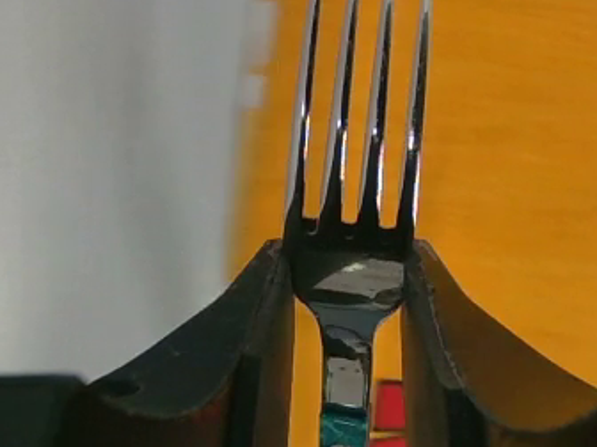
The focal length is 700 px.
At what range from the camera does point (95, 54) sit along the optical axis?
262 mm

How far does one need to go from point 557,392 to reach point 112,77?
0.228 metres

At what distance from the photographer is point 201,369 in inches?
3.26

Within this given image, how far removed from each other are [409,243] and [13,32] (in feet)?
0.620

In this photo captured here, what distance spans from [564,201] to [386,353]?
10.3 cm

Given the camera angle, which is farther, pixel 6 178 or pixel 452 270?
pixel 452 270

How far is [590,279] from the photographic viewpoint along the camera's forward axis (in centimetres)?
30.8

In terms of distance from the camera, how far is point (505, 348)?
3.45 inches

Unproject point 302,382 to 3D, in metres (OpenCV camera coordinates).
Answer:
(0.002, 0.067, 0.302)

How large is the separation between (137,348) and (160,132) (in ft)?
0.292

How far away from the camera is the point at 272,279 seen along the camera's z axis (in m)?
0.119

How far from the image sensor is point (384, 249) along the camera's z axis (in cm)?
13.5

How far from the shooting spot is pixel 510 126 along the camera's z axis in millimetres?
288

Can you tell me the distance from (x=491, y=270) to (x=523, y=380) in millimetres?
234

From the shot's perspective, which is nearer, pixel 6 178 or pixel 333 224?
pixel 333 224

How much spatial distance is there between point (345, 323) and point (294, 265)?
0.051 feet

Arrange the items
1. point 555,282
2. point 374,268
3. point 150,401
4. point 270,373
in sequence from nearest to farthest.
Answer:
point 150,401 → point 270,373 → point 374,268 → point 555,282

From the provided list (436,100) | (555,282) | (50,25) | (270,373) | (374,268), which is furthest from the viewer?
(555,282)

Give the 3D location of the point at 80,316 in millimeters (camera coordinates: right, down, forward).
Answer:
(-86, 37, 285)

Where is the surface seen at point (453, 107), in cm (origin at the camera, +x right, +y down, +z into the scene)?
(6.5, -4.8, 28.3)

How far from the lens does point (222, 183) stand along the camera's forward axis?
0.279m

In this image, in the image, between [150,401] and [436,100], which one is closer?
[150,401]

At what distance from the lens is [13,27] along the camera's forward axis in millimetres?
256
